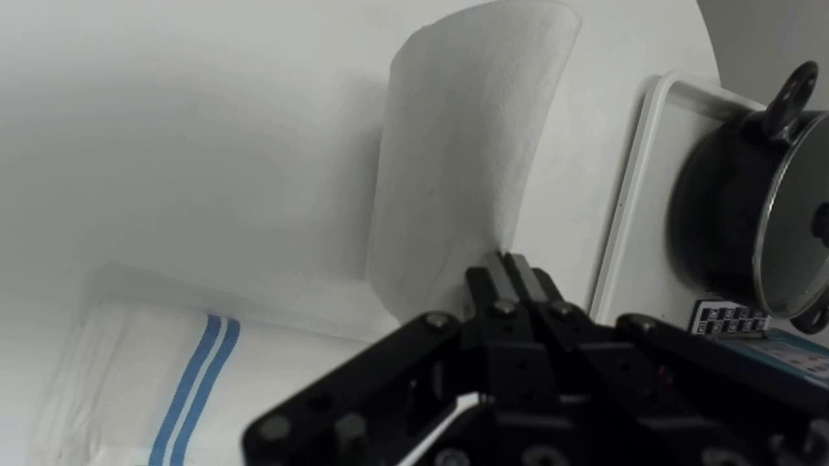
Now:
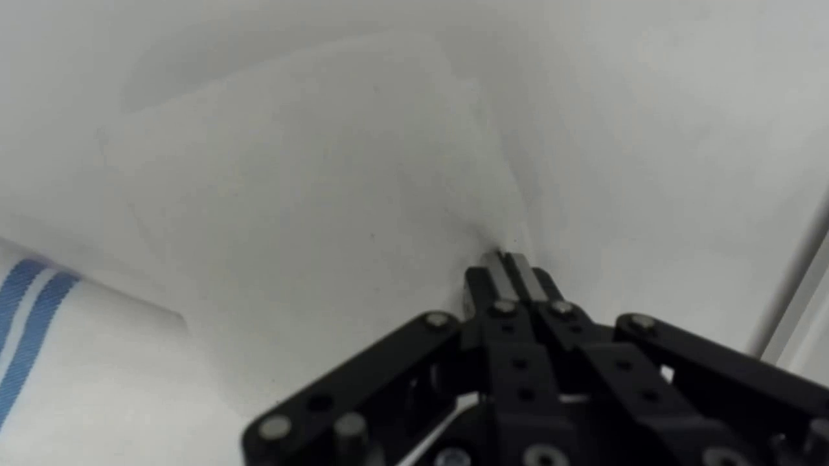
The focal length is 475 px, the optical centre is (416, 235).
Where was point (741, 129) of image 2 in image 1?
[572, 159]
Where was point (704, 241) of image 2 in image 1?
[564, 220]
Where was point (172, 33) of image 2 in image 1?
[278, 164]
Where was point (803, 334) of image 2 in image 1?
[618, 260]
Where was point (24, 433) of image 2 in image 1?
[204, 431]
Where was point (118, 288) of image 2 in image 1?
[254, 322]
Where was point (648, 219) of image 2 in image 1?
[535, 215]
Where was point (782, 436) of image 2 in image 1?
on the gripper
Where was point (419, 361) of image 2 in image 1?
on the gripper
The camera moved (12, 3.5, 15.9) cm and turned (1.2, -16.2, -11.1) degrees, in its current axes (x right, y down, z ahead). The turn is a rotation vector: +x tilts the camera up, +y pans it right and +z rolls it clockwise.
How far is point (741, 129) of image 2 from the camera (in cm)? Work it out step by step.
In image 1: (572, 159)
Lens distortion: small
Corrected for the turn = (572, 159) rotated by (-1.2, 16.2, 11.1) degrees = (753, 209)
Parallax in y = 209 − 129 = 80 px
Pixels from centre = 209 − 235 = -26 px
Depth = (focal length × move down − pixels from centre × move ahead) ÷ parallax = (475 × 3.5 − (-26) × 15.9) ÷ 80 = (1662.5 − (-413.4)) ÷ 80 = 2075.9 ÷ 80 = 25.9 cm
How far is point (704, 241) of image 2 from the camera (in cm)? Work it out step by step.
In image 1: (564, 220)
Lens distortion: small
Corrected for the turn = (564, 220) rotated by (-1.2, 16.2, 11.1) degrees = (729, 276)
Parallax in y = 276 − 241 = 35 px
Pixels from centre = 276 − 235 = 41 px
Depth = (focal length × move down − pixels from centre × move ahead) ÷ parallax = (475 × 3.5 − 41 × 15.9) ÷ 35 = (1662.5 − 651.9) ÷ 35 = 1010.6 ÷ 35 = 28.9 cm
